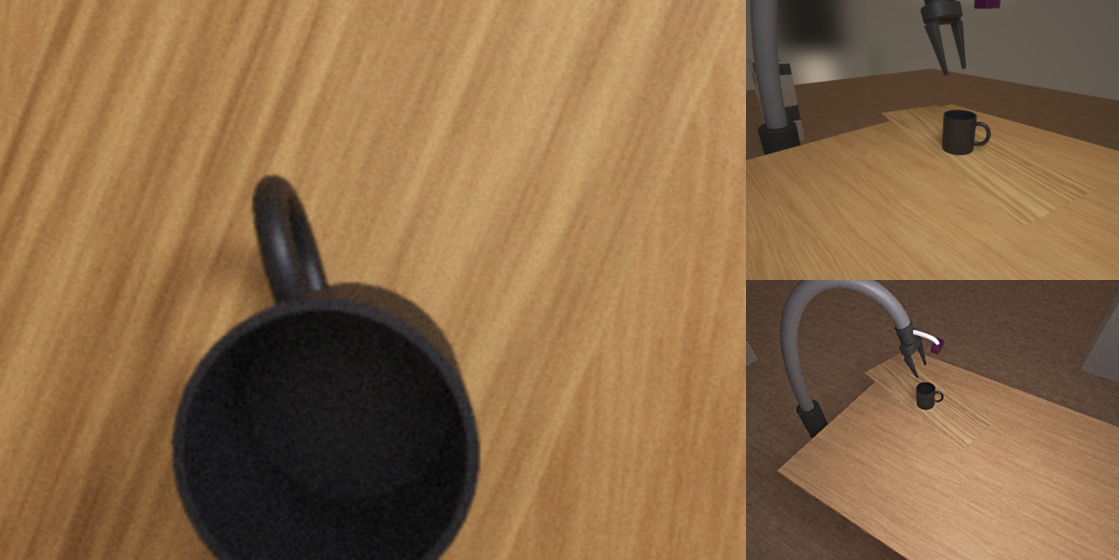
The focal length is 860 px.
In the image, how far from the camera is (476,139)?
299mm

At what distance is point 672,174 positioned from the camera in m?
0.296

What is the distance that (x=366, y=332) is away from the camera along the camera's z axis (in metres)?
0.300

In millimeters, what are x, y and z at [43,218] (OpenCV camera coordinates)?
(-120, -22, 308)

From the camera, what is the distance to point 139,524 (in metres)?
0.311

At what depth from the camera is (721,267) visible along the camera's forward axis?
29.7 centimetres

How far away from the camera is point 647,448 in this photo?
30.1cm

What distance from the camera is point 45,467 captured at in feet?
1.023

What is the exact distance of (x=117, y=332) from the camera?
1.012 feet

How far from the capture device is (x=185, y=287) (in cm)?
30.6
